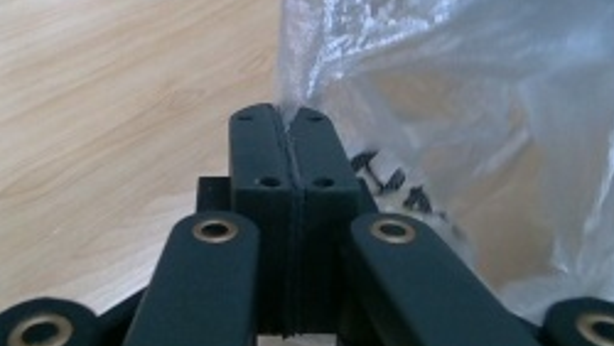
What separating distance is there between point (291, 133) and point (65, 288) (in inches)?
7.23

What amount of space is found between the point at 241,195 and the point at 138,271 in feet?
0.636

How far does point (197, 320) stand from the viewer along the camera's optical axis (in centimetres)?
6.0

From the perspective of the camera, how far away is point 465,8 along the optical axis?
6.41 inches

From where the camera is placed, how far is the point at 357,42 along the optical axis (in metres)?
0.151

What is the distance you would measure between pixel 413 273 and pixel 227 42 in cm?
37.1

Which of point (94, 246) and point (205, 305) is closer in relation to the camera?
point (205, 305)

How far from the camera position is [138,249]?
0.882ft

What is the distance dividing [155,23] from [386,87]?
305 millimetres

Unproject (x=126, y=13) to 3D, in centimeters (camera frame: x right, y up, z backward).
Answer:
(-14.2, 12.6, -40.4)

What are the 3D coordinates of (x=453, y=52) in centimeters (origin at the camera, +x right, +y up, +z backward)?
(4.2, 3.5, -16.1)

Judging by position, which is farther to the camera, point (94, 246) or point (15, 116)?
point (15, 116)

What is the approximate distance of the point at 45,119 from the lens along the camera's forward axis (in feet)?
1.008

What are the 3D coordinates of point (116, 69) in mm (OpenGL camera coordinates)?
(-133, 72, -357)

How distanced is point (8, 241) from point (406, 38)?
0.211 meters

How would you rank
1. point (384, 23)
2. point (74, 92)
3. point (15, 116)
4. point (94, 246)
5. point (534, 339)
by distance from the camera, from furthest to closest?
point (74, 92), point (15, 116), point (94, 246), point (384, 23), point (534, 339)

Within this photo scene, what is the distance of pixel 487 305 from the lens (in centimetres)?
6.6

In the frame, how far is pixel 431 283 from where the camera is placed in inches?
2.74

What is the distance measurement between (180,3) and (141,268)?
0.258 meters

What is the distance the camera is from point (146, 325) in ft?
0.192

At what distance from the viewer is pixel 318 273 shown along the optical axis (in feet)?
0.302

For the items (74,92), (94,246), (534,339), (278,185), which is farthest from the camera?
(74,92)
